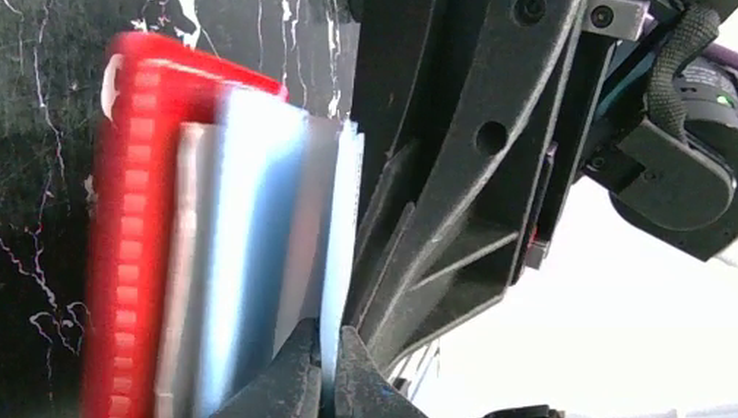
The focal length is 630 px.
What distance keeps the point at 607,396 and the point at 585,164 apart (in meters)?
0.559

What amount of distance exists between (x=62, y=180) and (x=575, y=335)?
0.665 m

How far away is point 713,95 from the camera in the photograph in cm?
25.3

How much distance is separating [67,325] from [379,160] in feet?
0.311

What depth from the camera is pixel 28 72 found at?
0.490ft

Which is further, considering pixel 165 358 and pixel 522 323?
pixel 522 323

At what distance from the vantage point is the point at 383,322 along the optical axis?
16.1 centimetres

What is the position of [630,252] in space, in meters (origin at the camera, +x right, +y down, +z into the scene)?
(0.284, 0.048, 0.698)

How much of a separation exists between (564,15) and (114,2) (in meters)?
0.122

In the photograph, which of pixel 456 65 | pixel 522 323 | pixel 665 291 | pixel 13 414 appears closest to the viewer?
pixel 13 414

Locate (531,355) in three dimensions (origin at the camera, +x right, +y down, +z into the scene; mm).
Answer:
(191, 174, 744)

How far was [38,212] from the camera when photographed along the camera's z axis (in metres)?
0.153

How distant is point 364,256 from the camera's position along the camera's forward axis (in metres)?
0.166

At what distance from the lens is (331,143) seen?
12.8 cm

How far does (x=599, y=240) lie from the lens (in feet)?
2.315

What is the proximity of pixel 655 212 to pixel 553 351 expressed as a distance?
1.665 ft

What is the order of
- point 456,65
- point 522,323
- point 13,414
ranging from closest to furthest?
point 13,414 → point 456,65 → point 522,323

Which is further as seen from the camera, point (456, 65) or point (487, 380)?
point (487, 380)

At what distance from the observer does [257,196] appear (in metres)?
0.120

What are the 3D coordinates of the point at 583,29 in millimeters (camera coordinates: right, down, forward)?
(59, -49, 182)

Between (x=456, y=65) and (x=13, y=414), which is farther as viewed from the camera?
(x=456, y=65)

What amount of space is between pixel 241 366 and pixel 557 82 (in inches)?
4.40

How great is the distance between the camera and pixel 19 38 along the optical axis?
14.7 centimetres
